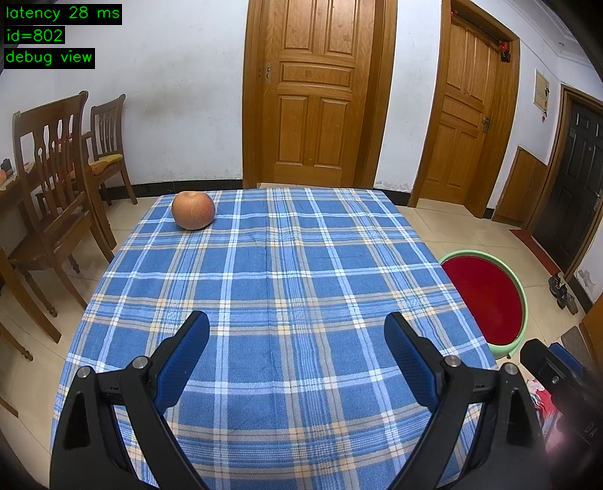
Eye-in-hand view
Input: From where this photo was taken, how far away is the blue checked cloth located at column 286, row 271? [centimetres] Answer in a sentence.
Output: From the lens, the blue checked cloth located at column 286, row 271 is about 30.9 centimetres away.
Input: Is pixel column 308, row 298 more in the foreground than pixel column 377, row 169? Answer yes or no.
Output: Yes
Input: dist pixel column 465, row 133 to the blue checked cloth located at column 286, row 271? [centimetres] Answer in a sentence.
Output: Between pixel column 465, row 133 and the blue checked cloth located at column 286, row 271, the distance is 224.9 centimetres.
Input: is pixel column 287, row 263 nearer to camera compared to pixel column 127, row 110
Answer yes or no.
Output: Yes
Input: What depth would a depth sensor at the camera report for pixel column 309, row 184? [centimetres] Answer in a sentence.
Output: The depth of pixel column 309, row 184 is 186.3 centimetres.
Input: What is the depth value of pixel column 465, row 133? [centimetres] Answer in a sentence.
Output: The range from the camera to pixel column 465, row 133 is 151.3 centimetres.
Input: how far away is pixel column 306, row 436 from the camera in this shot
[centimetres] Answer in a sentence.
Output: Measured from the camera, pixel column 306, row 436 is 15.0 centimetres away.
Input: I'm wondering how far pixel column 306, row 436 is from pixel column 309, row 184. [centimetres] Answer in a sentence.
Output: Going straight from pixel column 309, row 184 to pixel column 306, row 436 covers 185.3 centimetres.
